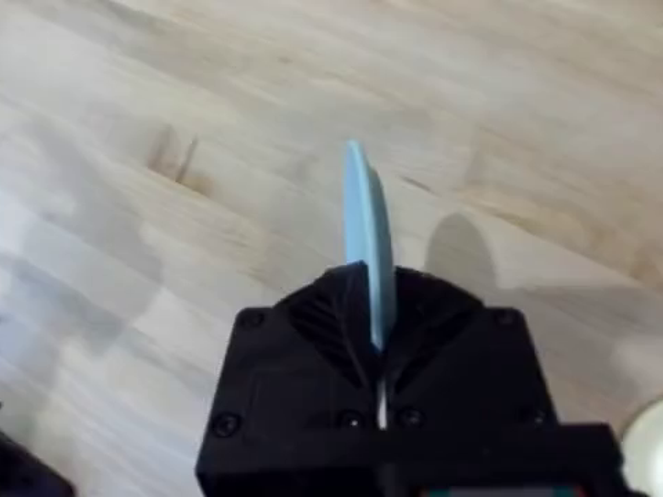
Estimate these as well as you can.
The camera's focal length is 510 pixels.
Q1. Which one is closer up, the spot at pixel 44,187 or the spot at pixel 543,296?
A1. The spot at pixel 543,296

Q2. Find the distance between the spot at pixel 209,180 and the camera.
A2. Approx. 0.482 meters

Q3. ok so the spot at pixel 507,260 and the spot at pixel 176,222, which one is further away from the camera in this shot
A3. The spot at pixel 176,222

